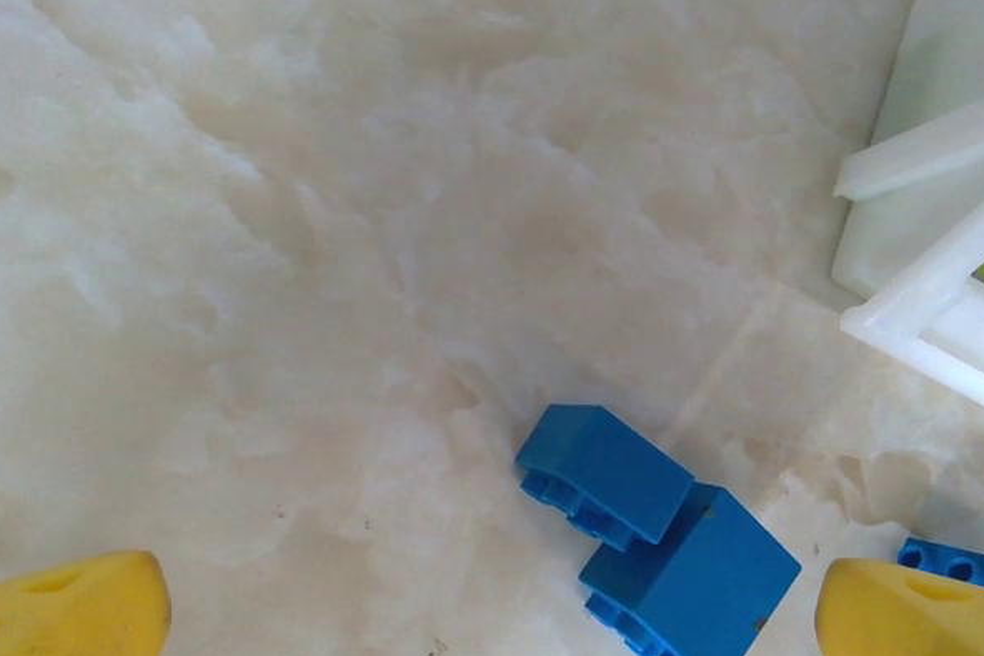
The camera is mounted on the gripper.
Input: side-to-side offset of the small blue brick at [591, 468] from fingertips
[centimeters] Number only. Count right as positive.
Output: +2.3
Input: How far forward until the jaws are level with the blue lego at [951, 561], in centimeters? Number only.
Output: 7.9
Input: Test item: indicate whether the blue lego at [951, 561] is located left or right of the gripper.
Output: right
Input: How far does the arm still need to advance before the fingertips are even with the small blue brick at [591, 468], in centimeters? Number only.
Output: 5.5
